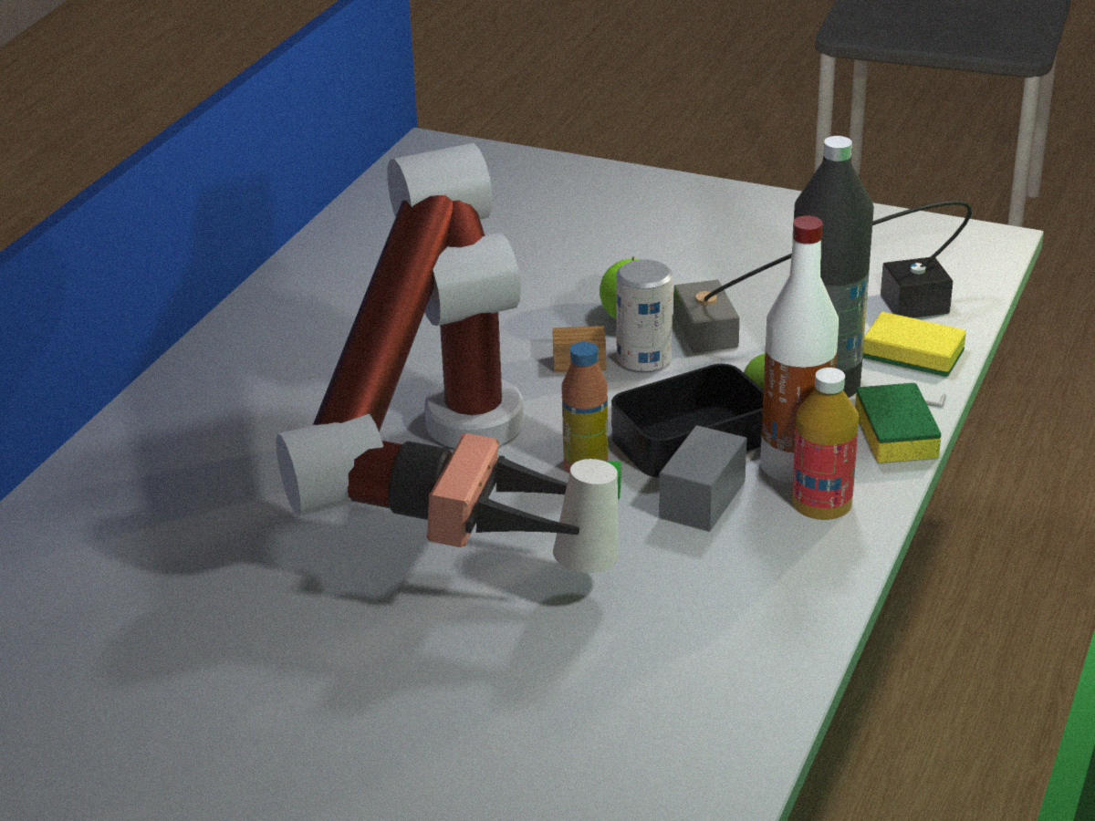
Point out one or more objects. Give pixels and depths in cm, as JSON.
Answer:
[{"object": "sponge", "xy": [914, 344], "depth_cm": 232.2}, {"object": "bottle", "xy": [825, 450], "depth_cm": 203.5}]

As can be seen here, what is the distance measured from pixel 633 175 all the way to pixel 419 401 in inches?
25.17

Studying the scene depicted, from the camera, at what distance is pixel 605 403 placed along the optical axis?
83.60 inches

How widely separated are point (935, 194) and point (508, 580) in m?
2.376

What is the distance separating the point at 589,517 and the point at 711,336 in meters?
0.513

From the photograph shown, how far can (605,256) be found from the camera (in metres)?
2.580

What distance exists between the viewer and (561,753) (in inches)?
70.65

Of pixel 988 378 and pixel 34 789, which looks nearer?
pixel 34 789

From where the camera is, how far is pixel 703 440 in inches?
83.03

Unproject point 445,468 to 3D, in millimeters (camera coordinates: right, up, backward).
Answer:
(-101, -58, -1948)

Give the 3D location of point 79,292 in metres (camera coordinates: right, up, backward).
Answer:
(-0.528, 0.133, -2.211)

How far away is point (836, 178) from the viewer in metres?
2.143

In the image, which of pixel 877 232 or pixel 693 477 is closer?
pixel 693 477

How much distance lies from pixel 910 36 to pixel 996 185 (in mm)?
601

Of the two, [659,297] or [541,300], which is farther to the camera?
[541,300]

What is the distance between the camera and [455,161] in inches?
84.16

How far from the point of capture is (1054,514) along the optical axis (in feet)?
10.438

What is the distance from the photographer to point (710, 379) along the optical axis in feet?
7.418
